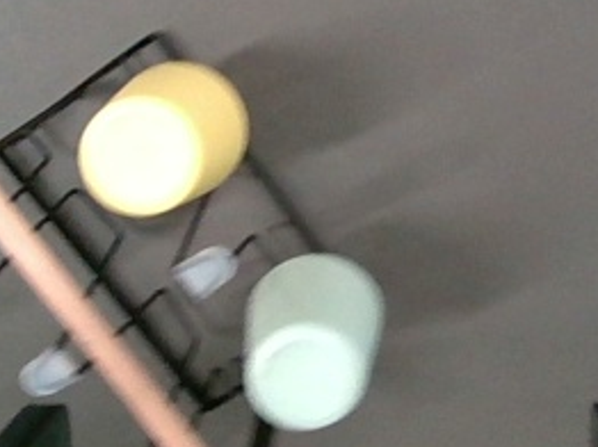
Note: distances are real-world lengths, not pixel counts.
Report the point-to-point distance between pixel (231, 115) and pixel (475, 35).
6.3 inches
Give me the depth of pixel (128, 379).
16.9 inches
how far is pixel (128, 379) from pixel (585, 413) in real life
13.5 inches
If I'm looking through this camera, how far away is pixel (206, 110)?
17.9 inches
Looking at this photo, is pixel (475, 35) or pixel (585, 413) farther from where the picture was taken?
pixel (585, 413)
Distance from pixel (391, 252) to pixel (112, 395)?
8.5 inches
